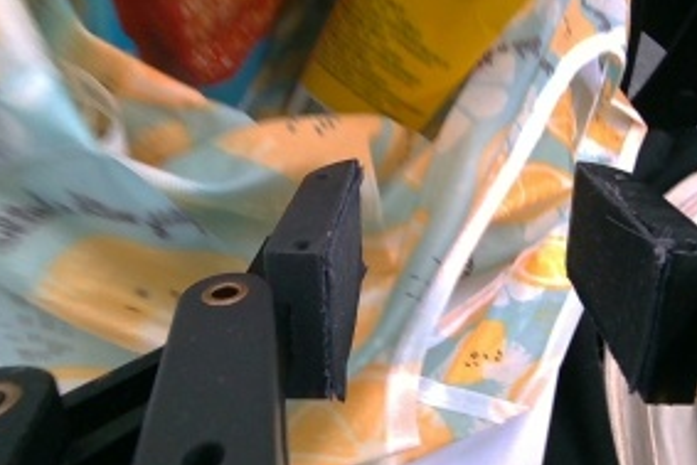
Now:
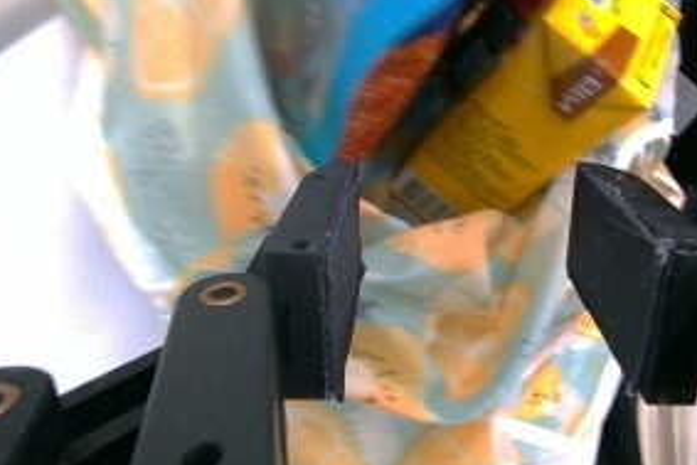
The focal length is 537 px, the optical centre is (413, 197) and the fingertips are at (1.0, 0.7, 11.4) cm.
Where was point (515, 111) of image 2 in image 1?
out of view
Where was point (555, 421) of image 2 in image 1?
[496, 385]
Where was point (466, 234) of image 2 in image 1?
[335, 138]
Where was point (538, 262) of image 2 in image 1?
[439, 179]
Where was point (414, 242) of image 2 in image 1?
[256, 142]
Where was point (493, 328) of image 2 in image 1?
[395, 270]
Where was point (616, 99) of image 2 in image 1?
out of view
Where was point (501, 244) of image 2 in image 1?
[405, 167]
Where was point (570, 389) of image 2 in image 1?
[514, 347]
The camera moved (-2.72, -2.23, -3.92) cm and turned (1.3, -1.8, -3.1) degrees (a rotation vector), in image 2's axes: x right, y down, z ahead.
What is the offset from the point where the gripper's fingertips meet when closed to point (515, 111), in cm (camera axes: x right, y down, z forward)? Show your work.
Same point in image 1: out of view, so can't triangulate
Depth: about 17.2 cm
Right of the camera = (x - centre x) * depth / focal length = (515 - 413) * 17.2 / 537 = 3.3 cm
Down from the camera = (y - centre y) * depth / focal length = (111 - 197) * 17.2 / 537 = -2.8 cm
Offset = (right, down, depth) - fingertips = (3.3, -2.8, 17.2) - (1.0, 0.7, 11.4) = (2.3, -3.5, 5.8) cm
Between the fingers? no
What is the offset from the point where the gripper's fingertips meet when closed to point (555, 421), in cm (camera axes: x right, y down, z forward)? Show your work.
Same point in image 1: (496, 385)
Lens distortion: small
Corrected for the turn = (496, 385) rotated by (-1.3, 1.8, 3.1) degrees = (503, 405)
Parallax in x = 503 - 555 = -52 px
Pixels from centre = 503 - 413 = 90 px
Depth = (focal length * move right - pixels from centre * move ahead) / parallax = (537 * (-2.72) - 90 * (-3.92)) / (-52) = (-1460.64 - (-352.8)) / (-52) = -1107.84 / (-52) = 21.3 cm
Right of the camera = (x - centre x) * depth / focal length = (555 - 413) * 21.3 / 537 = 5.6 cm
Down from the camera = (y - centre y) * depth / focal length = (421 - 197) * 21.3 / 537 = 8.9 cm
Offset = (right, down, depth) - fingertips = (5.6, 8.9, 21.3) - (1.0, 0.7, 11.4) = (4.6, 8.2, 9.9) cm
Between the fingers? no
